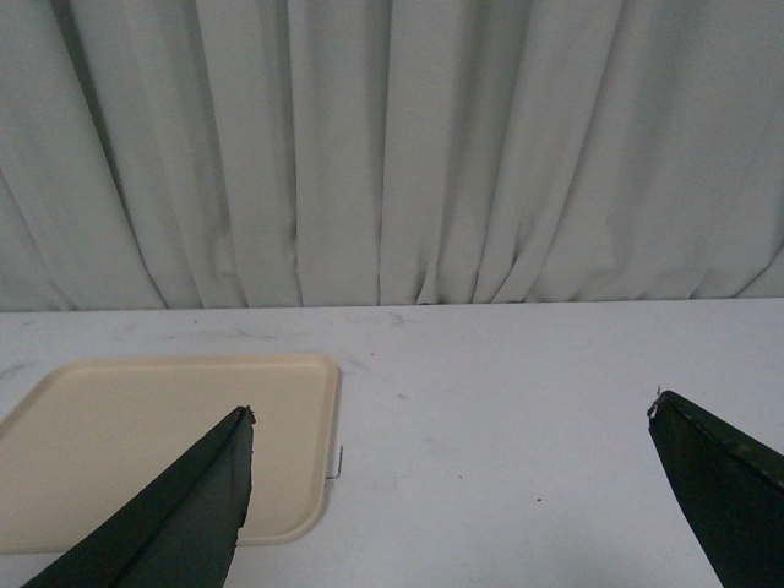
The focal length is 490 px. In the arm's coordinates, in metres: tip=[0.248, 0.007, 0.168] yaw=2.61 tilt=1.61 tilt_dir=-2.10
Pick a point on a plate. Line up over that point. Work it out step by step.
Plate: pixel (161, 442)
Spot straight below the gripper: below the picture
Gap right in the picture ≈ -0.228 m
Gap up in the picture ≈ 0.259 m
Picture right, in the arm's axes = (cos(yaw), sin(yaw)) = (cos(2.61), sin(2.61)) = (-0.862, 0.507)
Picture up, in the arm's axes = (-sin(yaw), cos(yaw)) = (-0.507, -0.862)
Move = gap right × picture right + gap up × picture up = -0.228 × (-0.862, 0.507) + 0.259 × (-0.507, -0.862) = (0.065, -0.339) m
New position = tip + move = (0.248, 0.007) + (0.065, -0.339) = (0.313, -0.332) m
Distance to move = √(0.065² + (-0.339)²) = 0.345 m
Lined up to begin with (within 0.02 m)? 0.345 ≥ 0.02, so no
